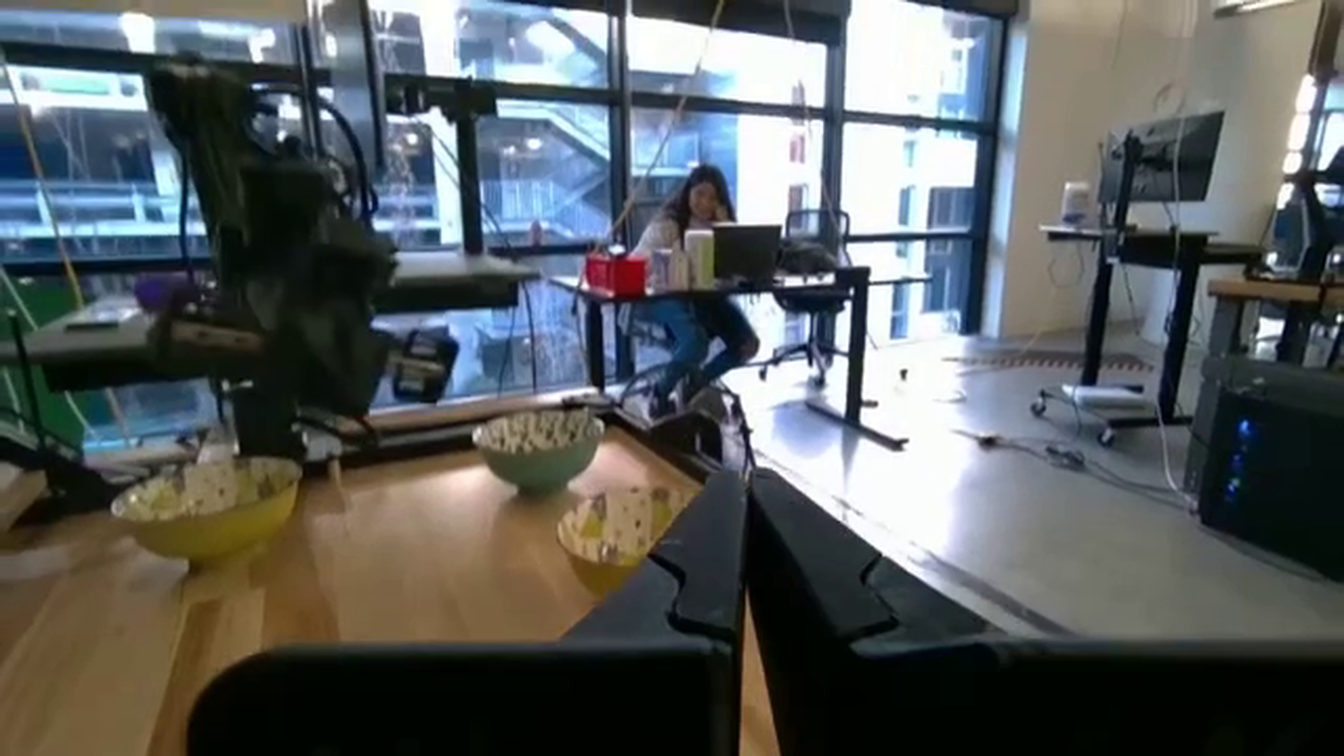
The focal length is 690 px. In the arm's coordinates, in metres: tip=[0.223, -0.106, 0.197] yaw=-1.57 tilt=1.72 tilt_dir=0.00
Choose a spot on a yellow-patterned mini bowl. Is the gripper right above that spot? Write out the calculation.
Yellow-patterned mini bowl: at (614, 526)
Spot straight below the gripper: below the picture
Gap right in the picture ≈ -0.064 m
Gap up in the picture ≈ 0.363 m
Picture right, in the arm's axes = (cos(yaw), sin(yaw)) = (cos(-1.57), sin(-1.57)) = (0.001, -1.000)
Picture up, in the arm's axes = (-sin(yaw), cos(yaw)) = (1.000, 0.001)
Move = gap right * picture right + gap up * picture up = -0.064 * (0.001, -1.000) + 0.363 * (1.000, 0.001) = (0.363, 0.064) m
New position = tip + move = (0.223, -0.106) + (0.363, 0.064) = (0.586, -0.042) m
Length of the move = sqrt(0.363^2 + 0.064^2) = 0.369 m
Lined up (within 0.02 m)? 0.369 >= 0.02, so no
